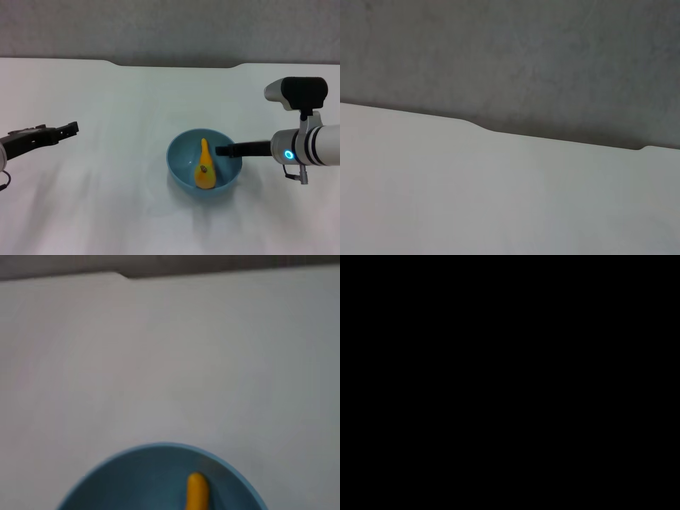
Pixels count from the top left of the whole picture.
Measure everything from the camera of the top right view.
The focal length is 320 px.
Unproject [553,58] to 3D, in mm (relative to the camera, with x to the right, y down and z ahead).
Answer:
(65, -99, 451)

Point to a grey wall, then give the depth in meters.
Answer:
[510, 59], 0.447 meters

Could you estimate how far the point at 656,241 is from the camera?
16.86 inches

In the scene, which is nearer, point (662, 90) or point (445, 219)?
point (445, 219)

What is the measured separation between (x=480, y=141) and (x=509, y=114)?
0.229 ft

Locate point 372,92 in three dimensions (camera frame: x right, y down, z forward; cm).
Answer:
(-19.3, -5.2, 46.8)

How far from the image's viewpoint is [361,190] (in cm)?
35.5

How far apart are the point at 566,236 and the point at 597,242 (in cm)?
4.1

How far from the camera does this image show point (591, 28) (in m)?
0.426

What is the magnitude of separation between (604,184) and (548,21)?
25.3cm

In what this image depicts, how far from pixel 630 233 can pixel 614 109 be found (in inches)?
7.77

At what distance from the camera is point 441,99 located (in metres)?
0.489

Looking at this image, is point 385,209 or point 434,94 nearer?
point 385,209

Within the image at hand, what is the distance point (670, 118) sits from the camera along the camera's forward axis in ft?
1.826

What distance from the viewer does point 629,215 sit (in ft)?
1.490

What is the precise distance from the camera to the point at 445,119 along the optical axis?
1.619 feet

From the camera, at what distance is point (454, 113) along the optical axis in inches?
19.99
